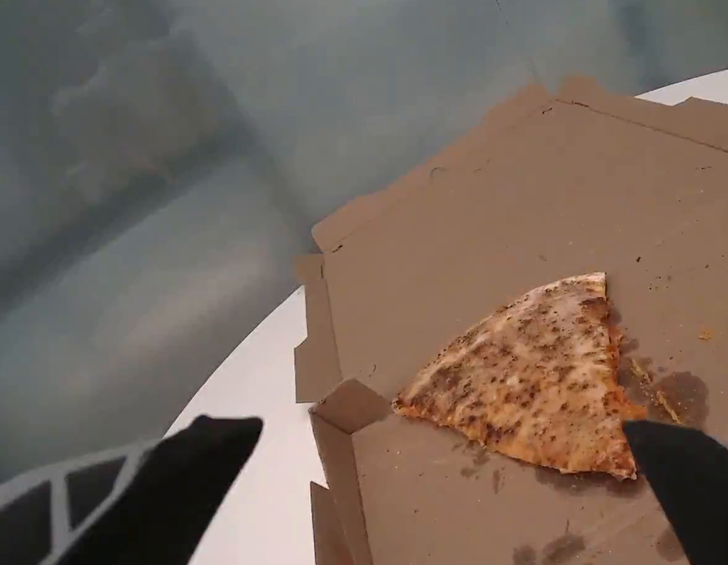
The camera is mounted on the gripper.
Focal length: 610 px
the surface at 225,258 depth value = 88.5 cm.
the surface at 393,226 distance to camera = 80.1 cm.
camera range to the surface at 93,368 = 84.8 cm.
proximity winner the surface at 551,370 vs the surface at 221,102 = The surface at 551,370.
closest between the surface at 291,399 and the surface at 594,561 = The surface at 594,561.
